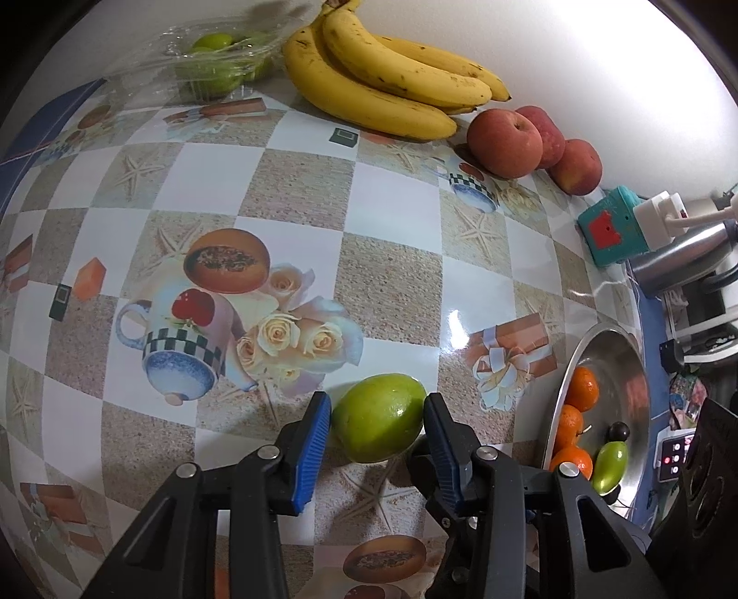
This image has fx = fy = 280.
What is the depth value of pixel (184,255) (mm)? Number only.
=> 136
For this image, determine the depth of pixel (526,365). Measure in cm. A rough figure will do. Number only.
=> 19
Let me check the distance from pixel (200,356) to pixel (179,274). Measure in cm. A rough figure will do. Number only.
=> 5
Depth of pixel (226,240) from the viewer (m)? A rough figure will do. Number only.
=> 0.14
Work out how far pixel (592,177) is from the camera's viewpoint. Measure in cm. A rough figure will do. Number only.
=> 24
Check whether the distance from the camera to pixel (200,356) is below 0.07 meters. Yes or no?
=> No.
